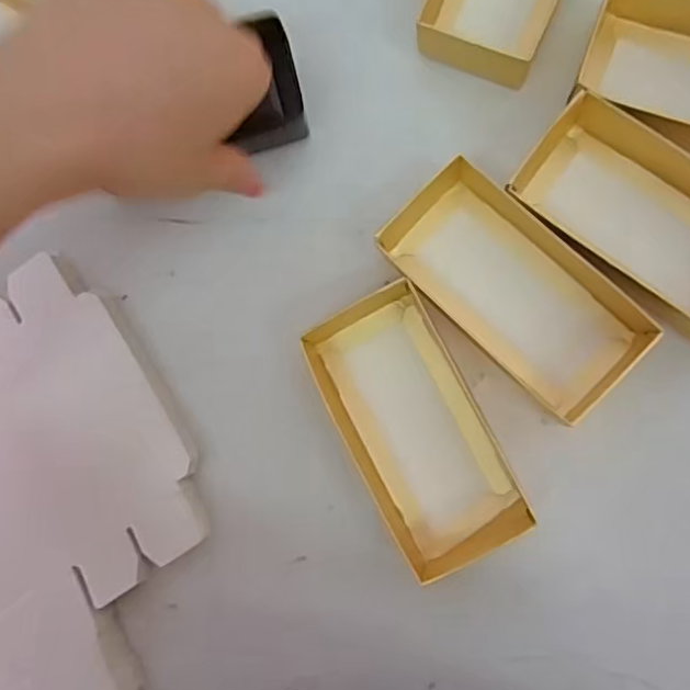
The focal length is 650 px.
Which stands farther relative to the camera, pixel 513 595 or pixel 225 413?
pixel 225 413

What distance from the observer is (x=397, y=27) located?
32.1cm

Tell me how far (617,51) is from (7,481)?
35.4cm

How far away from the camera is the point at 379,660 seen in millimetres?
296

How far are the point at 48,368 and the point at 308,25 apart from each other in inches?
8.35

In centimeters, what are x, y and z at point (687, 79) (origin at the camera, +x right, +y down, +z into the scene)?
(16.5, -12.8, 30.1)

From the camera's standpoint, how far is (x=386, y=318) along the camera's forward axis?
1.005ft

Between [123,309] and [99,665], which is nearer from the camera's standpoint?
[99,665]

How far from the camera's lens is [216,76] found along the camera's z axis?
8.82 inches

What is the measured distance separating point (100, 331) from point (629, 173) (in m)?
0.260

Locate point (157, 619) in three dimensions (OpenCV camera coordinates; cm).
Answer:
(-8.5, 12.4, 30.6)

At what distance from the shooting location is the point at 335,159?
0.322 m

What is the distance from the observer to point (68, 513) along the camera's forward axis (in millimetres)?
307

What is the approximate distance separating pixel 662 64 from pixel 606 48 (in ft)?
0.092

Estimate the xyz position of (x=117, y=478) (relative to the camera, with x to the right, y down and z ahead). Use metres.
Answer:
(-0.104, 0.061, 0.305)

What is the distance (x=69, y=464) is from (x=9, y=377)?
2.02 inches

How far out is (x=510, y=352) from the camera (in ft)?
0.981

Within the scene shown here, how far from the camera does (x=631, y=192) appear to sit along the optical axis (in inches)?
11.75

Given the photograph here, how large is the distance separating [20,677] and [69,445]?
3.95 inches

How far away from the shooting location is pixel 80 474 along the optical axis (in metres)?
0.309

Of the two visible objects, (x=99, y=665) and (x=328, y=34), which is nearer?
(x=99, y=665)
